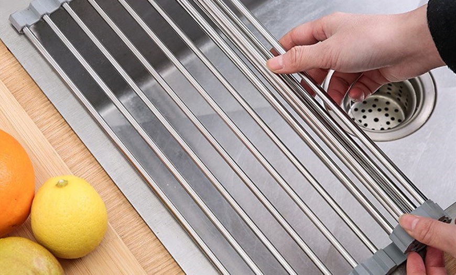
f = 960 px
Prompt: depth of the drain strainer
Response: 1039 mm.

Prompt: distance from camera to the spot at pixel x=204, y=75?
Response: 1040 mm.

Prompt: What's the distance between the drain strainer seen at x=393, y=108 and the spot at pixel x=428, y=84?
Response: 45 mm.

